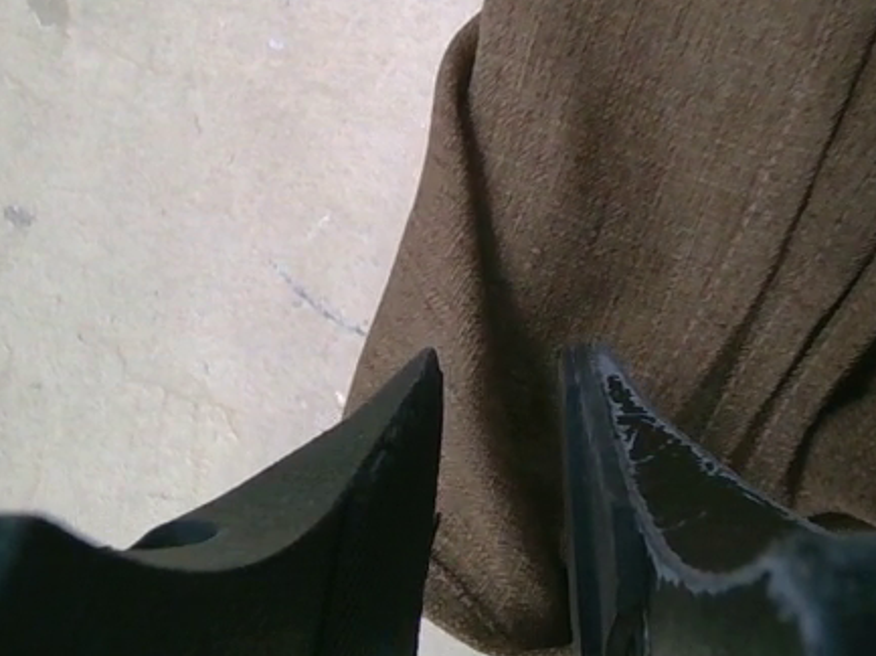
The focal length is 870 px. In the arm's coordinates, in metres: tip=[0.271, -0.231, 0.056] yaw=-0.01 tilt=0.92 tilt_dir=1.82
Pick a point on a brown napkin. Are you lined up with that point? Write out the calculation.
Brown napkin: pixel (686, 169)
Where the gripper would land if it went straight down: (564, 347)
Gap right in the image ≈ 0.024 m
Gap up in the image ≈ 0.036 m
Image right, in the arm's axes = (cos(yaw), sin(yaw)) = (cos(-0.01), sin(-0.01)) = (1.000, -0.010)
Image up, in the arm's axes = (-sin(yaw), cos(yaw)) = (0.010, 1.000)
Move = gap right × image right + gap up × image up = 0.024 × (1.000, -0.010) + 0.036 × (0.010, 1.000) = (0.024, 0.036) m
New position = tip + move = (0.271, -0.231) + (0.024, 0.036) = (0.295, -0.195) m
Distance to move = √(0.024² + 0.036²) = 0.043 m
Lined up (within 0.02 m)? 0.043 ≥ 0.02, so no
